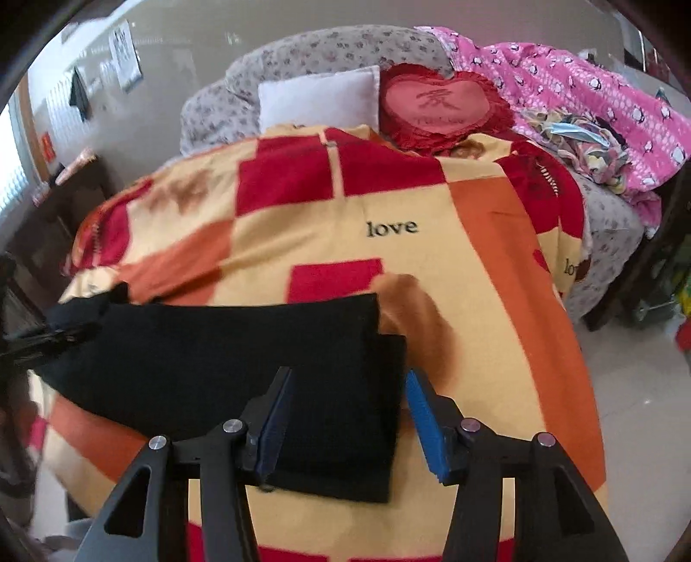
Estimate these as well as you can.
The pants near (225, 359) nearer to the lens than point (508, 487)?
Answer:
Nope
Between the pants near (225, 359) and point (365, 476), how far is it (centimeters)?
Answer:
They're about 11.4 cm apart.
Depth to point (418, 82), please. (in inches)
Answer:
24.4 in, roughly.
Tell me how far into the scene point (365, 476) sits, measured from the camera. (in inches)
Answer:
Around 5.0 in.
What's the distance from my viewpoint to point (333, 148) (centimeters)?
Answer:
Somewhere near 29.4 cm.
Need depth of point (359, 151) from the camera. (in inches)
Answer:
Maybe 11.5 in.
